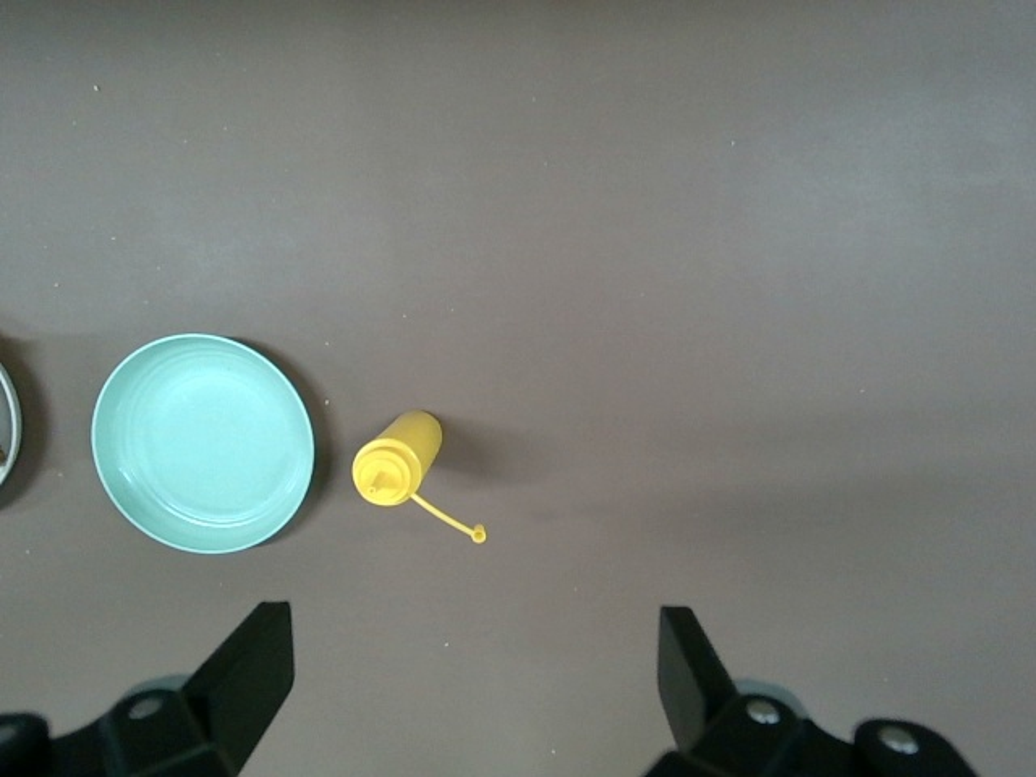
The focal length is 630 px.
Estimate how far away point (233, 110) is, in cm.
53.3
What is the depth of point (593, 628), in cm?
58.9
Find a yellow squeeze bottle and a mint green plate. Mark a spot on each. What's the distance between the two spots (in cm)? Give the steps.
Yellow squeeze bottle: at (394, 462), depth ≈ 42.0 cm
Mint green plate: at (203, 433), depth ≈ 56.7 cm
Offset in the image plane ≈ 20.5 cm
Depth offset = 56.7 − 42.0 = 14.7 cm
Total distance = √(offset in the image plane² + depth offset²) = √(20.5² + 14.7²) = 25.2 cm
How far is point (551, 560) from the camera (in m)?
0.58
